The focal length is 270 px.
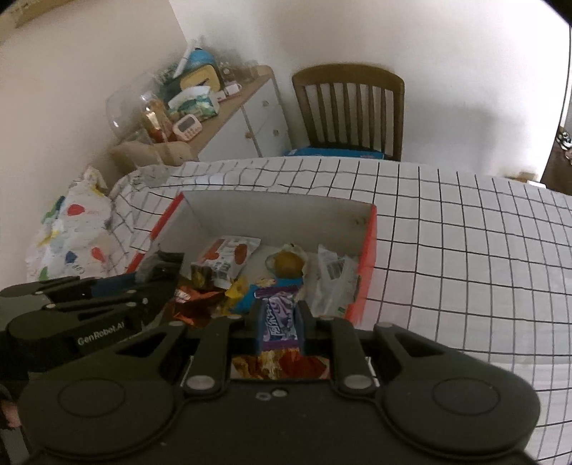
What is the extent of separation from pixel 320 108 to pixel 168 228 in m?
0.892

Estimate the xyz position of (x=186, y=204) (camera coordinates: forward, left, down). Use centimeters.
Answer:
(38.0, 14.1, -6.0)

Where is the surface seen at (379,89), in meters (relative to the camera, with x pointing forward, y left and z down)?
(0.786, -0.353, -0.549)

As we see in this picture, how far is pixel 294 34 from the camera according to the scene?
77.0 cm

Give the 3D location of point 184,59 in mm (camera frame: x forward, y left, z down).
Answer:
(798, 373, -711)

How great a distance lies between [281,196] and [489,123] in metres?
1.041

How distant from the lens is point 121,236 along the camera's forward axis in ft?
1.685

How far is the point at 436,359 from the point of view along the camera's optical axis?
0.197 feet

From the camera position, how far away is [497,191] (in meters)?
0.343

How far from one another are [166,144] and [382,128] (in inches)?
30.08

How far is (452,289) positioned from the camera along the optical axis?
0.925ft

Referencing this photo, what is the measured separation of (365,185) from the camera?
426 millimetres

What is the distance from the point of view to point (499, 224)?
0.309m

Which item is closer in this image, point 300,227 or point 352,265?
point 352,265

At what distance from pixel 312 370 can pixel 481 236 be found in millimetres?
303

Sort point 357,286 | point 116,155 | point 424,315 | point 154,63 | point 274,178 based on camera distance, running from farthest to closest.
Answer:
1. point 154,63
2. point 116,155
3. point 274,178
4. point 424,315
5. point 357,286

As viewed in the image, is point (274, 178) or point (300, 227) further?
point (274, 178)

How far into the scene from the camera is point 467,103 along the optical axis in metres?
0.732

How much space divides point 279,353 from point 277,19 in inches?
41.83

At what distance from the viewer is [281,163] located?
1.714 feet

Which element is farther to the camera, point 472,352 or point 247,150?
point 247,150

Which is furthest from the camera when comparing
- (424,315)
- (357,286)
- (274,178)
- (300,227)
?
(274,178)

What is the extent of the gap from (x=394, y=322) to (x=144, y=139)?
0.632 meters
